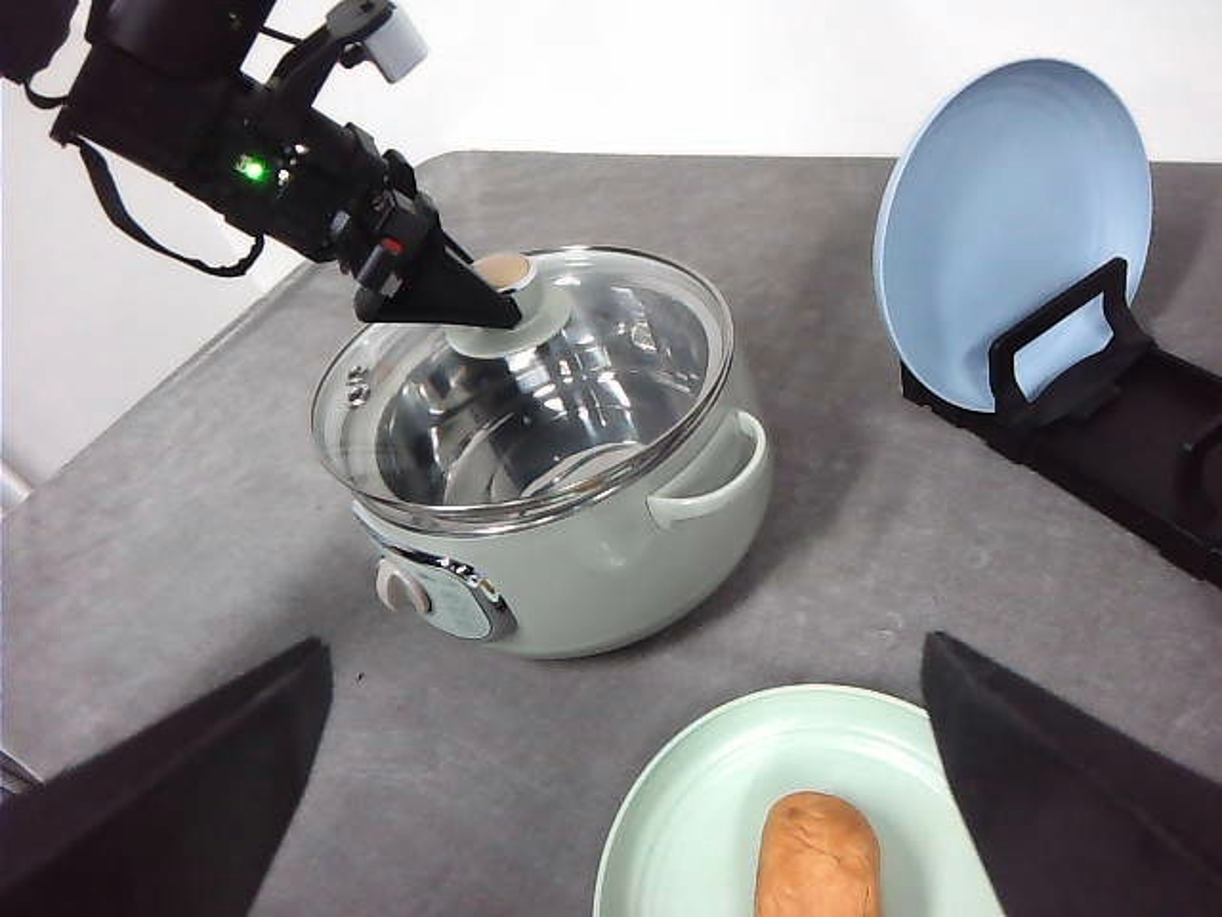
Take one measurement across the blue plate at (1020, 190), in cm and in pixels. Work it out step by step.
Actual size: about 19.2 cm
Edge pixels: (886, 322), (1134, 124)
Apparent size = sqrt((1134 - 886)^2 + (322 - 124)^2) = 317 px
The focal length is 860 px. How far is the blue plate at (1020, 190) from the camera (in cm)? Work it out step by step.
Depth = focal length * actual size / apparent size = 860 * 19.2 / 317 = 52.1 cm
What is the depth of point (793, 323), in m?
0.68
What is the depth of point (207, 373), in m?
0.88
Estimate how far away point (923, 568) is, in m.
0.49
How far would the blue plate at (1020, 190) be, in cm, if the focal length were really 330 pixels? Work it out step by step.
Depth = focal length * actual size / apparent size = 330 * 19.2 / 317 = 20.0 cm
